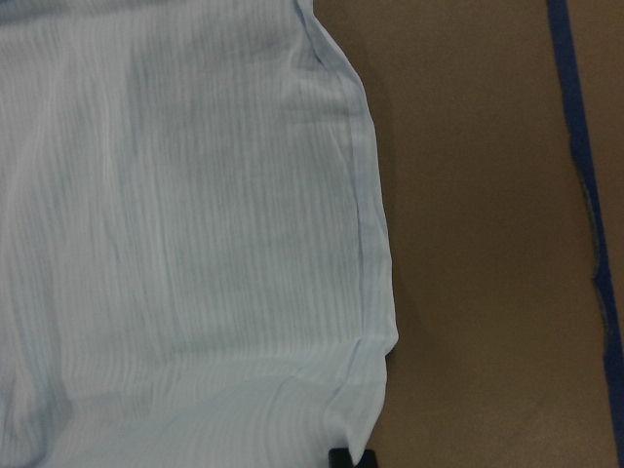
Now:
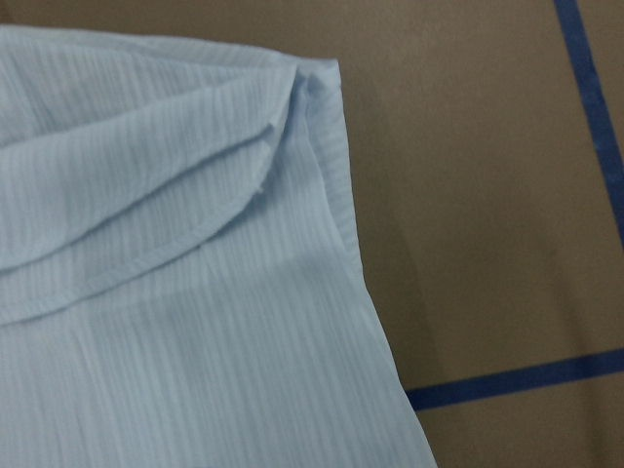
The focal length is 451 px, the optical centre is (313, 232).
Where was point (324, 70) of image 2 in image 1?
out of view
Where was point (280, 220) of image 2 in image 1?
out of view
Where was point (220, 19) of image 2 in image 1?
out of view
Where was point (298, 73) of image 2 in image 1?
out of view
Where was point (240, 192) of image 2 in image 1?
out of view
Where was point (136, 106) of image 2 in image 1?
out of view
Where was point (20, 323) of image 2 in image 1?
out of view
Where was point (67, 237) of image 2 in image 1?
out of view
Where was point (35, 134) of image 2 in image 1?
out of view
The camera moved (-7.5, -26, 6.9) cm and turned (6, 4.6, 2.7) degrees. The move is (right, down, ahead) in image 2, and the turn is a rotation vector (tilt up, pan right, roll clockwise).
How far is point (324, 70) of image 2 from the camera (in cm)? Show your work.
Same point in image 1: out of view, so can't triangulate
Estimated depth ≈ 20.1 cm
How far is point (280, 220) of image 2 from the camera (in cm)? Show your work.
Same point in image 1: out of view, so can't triangulate
Estimated depth ≈ 20.7 cm
